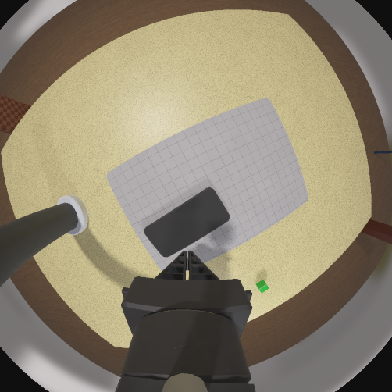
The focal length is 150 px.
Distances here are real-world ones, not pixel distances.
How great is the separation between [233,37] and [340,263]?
2.940 m

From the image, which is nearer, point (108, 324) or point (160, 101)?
point (160, 101)

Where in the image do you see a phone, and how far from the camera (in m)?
(187, 223), 0.284 m

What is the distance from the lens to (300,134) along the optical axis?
0.282 meters

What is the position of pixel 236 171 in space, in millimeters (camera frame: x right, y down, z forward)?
(76, -46, 284)

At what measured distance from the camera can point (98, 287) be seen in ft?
1.006

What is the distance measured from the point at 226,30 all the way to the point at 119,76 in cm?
30.1

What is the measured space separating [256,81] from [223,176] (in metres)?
0.231

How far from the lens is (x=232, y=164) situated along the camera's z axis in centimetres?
28.2

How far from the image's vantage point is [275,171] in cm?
29.0

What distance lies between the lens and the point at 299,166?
11.52 inches

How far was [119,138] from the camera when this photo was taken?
259 mm

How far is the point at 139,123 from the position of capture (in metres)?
0.257

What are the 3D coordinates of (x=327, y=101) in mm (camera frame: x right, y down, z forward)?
(386, -264, 272)

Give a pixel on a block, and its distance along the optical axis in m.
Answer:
(262, 286), 0.311 m

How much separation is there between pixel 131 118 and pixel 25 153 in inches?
14.45

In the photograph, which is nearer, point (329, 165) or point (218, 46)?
point (218, 46)

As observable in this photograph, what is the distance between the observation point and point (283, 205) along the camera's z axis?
0.993 feet
